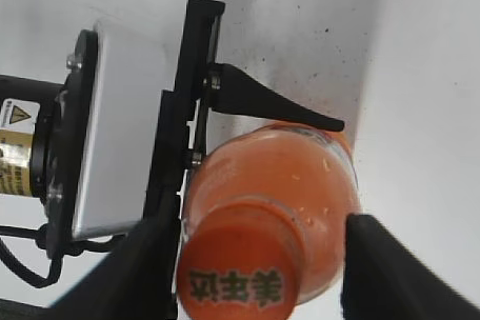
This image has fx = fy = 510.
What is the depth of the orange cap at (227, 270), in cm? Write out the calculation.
True span ≈ 3.3 cm
Endpoints: (179, 266), (300, 278)
Span in pixels = sqrt((300 - 179)^2 + (278 - 266)^2) = 122 px
Depth = focal length * true span / span in pixels = 510 * 3.3 / 122 = 13.8 cm
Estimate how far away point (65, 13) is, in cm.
41.6
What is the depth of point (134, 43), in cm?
20.1
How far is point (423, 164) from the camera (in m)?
0.376
